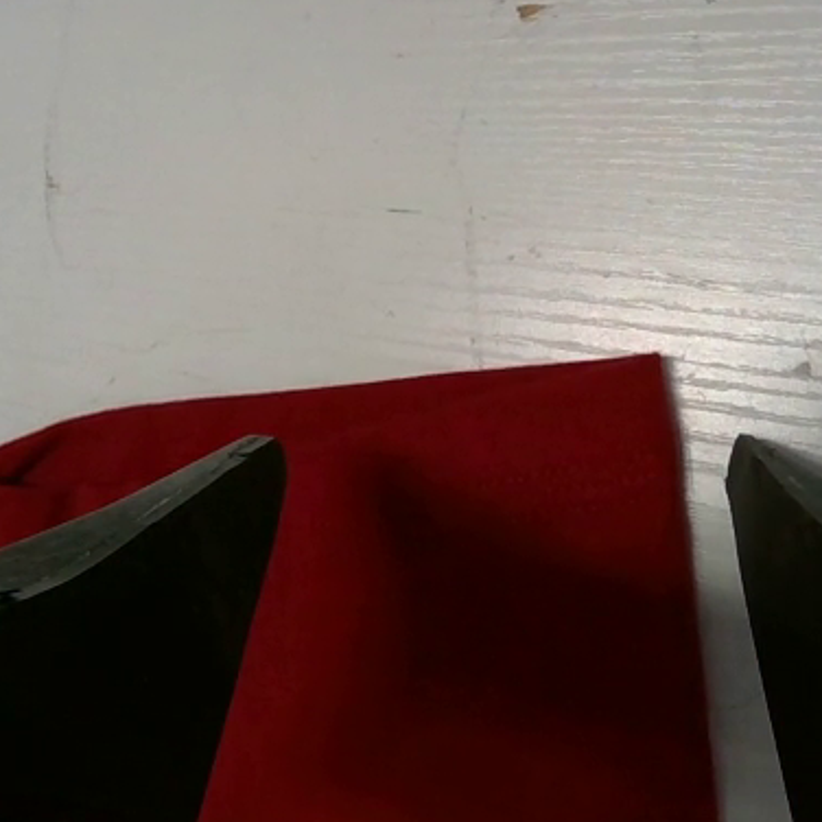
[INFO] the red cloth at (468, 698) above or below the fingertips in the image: below
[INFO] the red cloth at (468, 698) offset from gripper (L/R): 0.3 inches left
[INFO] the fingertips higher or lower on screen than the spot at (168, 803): higher
